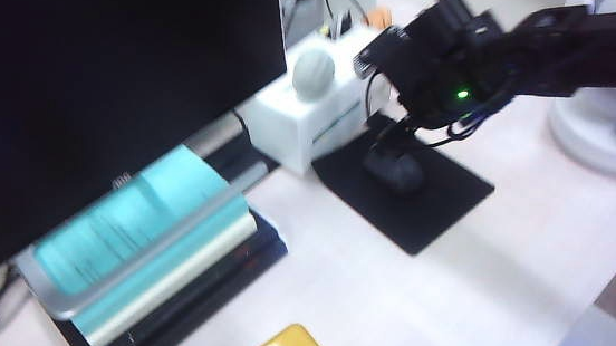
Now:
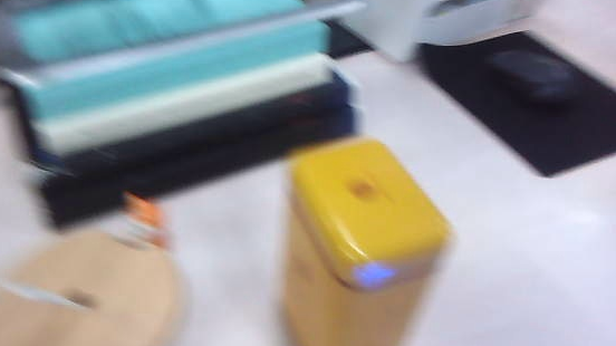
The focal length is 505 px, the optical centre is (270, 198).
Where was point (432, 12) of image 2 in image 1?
[314, 139]
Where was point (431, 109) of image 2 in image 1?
[331, 215]
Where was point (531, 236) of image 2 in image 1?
[408, 306]
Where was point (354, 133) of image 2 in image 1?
[284, 253]
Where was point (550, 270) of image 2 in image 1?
[422, 330]
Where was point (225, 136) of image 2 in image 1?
[202, 294]
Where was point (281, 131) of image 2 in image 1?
[237, 275]
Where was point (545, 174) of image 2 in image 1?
[411, 255]
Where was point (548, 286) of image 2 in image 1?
[421, 342]
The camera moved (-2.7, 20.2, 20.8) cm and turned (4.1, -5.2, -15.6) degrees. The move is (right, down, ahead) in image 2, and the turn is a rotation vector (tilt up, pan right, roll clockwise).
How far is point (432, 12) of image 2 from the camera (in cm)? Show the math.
In image 1: (314, 139)
Lens distortion: small
Without the rotation = (314, 139) rotated by (-4.1, 5.2, 15.6) degrees = (369, 195)
Parallax in y = 195 - 12 = 183 px
Pixels from centre = 195 - 198 = -3 px
Depth = (focal length * move down - pixels from centre * move ahead) / parallax = (505 * 20.2 - (-3) * 20.8) / 183 = (10201 - (-62.4)) / 183 = 10263.4 / 183 = 56.1 cm
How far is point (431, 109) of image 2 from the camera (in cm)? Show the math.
In image 1: (331, 215)
Lens distortion: small
Without the rotation = (331, 215) rotated by (-4.1, 5.2, 15.6) degrees = (366, 274)
Parallax in y = 274 - 109 = 165 px
Pixels from centre = 274 - 198 = 76 px
Depth = (focal length * move down - pixels from centre * move ahead) / parallax = (505 * 20.2 - 76 * 20.8) / 165 = (10201 - 1580.8) / 165 = 8620.2 / 165 = 52.2 cm
